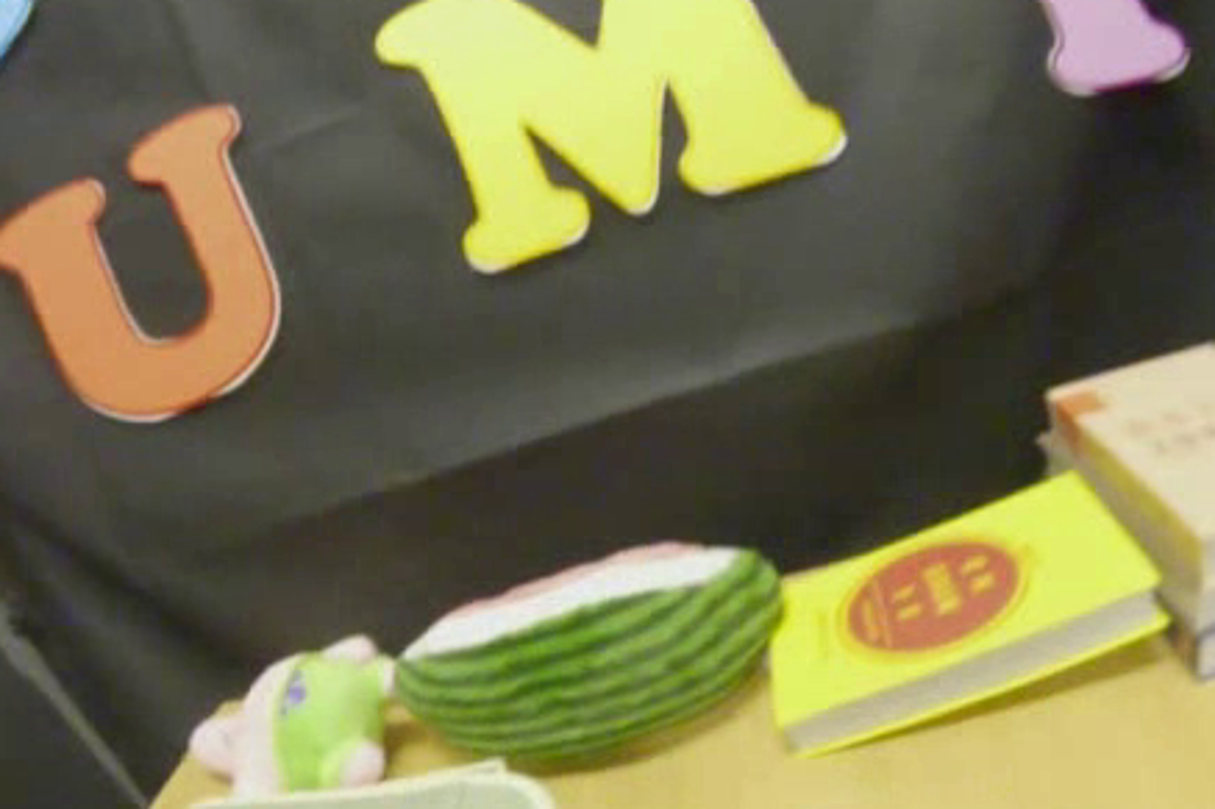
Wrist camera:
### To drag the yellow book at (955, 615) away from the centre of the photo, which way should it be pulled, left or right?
Right

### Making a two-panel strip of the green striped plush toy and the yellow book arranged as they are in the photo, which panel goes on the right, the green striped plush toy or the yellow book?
The yellow book

